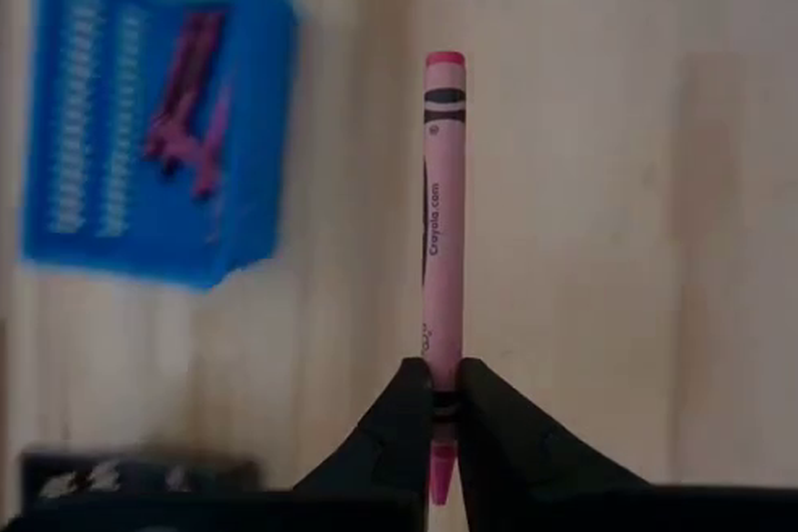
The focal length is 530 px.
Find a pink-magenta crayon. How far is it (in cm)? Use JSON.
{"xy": [445, 63], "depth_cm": 10.6}
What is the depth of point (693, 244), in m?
0.200
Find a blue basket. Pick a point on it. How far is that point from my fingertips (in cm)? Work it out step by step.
Where the fingertips would meet: at (449, 387), depth: about 11.0 cm
Blue basket: at (114, 219), depth: about 27.3 cm
Forward = object depth - fingertip depth = 27.3 - 11.0 = 16.3 cm
Right of the fingertips: about -16.0 cm
Down from the fingertips: about -5.9 cm
Distance = sqrt(forward^2 + right^2 + down^2) = sqrt(16.3^2 + (-16.0)^2 + (-5.9)^2) = 23.6 cm
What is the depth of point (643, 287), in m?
0.206
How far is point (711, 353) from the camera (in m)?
0.198
